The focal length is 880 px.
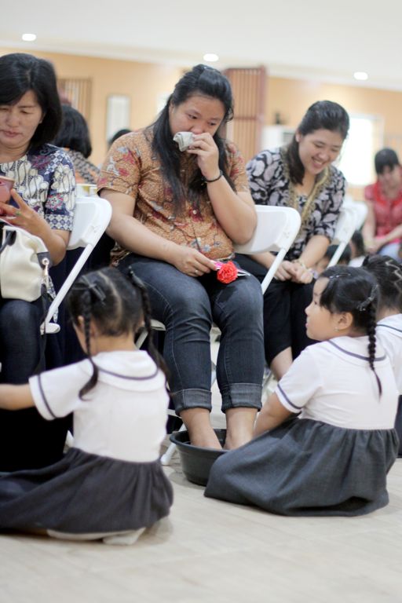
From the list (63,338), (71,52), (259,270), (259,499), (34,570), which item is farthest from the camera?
(71,52)

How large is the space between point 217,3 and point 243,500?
7.25 m

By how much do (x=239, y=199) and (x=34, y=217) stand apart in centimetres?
69

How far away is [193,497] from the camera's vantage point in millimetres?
2100

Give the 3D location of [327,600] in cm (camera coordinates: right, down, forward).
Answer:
(21, 50, 147)

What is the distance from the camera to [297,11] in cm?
851

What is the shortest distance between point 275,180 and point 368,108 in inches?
376

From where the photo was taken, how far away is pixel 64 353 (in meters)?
2.48

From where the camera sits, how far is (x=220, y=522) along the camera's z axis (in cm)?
190

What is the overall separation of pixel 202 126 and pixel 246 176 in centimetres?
26

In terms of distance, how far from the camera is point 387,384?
6.81ft

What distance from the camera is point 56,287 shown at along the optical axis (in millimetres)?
2393

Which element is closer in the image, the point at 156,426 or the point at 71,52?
the point at 156,426

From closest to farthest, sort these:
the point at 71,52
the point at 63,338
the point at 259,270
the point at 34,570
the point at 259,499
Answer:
1. the point at 34,570
2. the point at 259,499
3. the point at 63,338
4. the point at 259,270
5. the point at 71,52

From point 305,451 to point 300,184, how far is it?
130 cm

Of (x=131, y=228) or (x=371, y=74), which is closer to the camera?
(x=131, y=228)

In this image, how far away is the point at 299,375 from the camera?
203 centimetres

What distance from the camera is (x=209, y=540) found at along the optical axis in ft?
5.79

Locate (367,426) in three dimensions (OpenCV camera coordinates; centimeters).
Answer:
(39, 29, 205)

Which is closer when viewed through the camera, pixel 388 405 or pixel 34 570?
pixel 34 570

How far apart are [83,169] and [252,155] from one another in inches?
272

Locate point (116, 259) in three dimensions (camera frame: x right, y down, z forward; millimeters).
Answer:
(-244, -122, 2537)

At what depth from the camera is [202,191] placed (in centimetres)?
254
